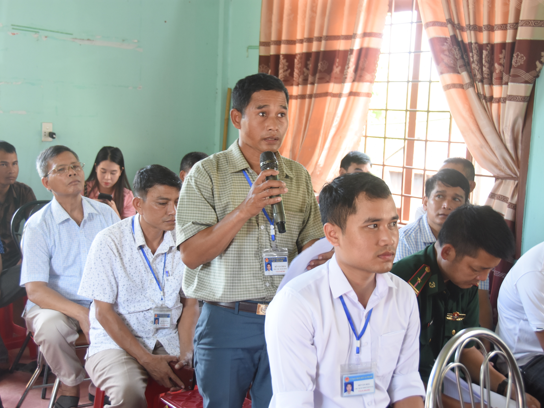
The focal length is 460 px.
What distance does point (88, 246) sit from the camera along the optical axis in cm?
278

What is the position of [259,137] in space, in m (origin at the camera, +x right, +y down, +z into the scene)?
(-0.05, -0.24, 1.70)

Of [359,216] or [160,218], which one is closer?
[359,216]

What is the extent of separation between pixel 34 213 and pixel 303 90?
2.58 metres

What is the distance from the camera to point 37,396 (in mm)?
2830

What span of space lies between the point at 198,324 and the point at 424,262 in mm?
902

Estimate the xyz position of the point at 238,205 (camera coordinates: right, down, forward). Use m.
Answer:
(-0.11, 0.01, 1.57)

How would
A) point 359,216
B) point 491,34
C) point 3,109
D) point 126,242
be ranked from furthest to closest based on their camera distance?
1. point 3,109
2. point 491,34
3. point 126,242
4. point 359,216

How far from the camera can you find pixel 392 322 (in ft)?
4.72

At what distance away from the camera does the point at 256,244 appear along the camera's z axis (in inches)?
65.9

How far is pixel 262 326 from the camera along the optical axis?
1604 mm

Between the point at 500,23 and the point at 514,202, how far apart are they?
1218mm

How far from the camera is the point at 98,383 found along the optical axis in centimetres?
201

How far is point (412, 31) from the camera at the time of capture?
4039 mm

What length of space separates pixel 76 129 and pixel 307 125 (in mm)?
2117

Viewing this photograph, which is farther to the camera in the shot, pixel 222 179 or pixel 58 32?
pixel 58 32

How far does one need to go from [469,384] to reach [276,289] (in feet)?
2.25

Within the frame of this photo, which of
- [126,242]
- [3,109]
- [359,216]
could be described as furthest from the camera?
[3,109]

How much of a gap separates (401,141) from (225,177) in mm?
2880

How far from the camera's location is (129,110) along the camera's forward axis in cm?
457

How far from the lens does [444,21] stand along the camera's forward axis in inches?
137

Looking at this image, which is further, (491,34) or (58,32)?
(58,32)

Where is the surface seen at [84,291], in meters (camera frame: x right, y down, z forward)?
(-0.85, 0.39, 2.09)
